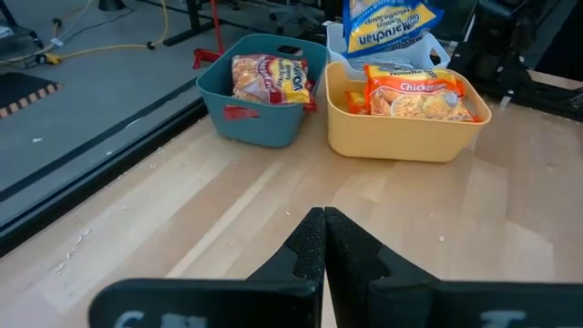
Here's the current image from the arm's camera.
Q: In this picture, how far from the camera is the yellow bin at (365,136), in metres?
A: 0.381 m
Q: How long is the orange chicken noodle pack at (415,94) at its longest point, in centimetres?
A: 12.8 cm
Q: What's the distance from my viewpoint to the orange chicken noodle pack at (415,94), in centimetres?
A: 38.2 cm
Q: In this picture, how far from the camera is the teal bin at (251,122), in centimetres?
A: 38.4 cm
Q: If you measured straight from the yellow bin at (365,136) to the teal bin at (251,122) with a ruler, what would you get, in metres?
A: 0.148 m
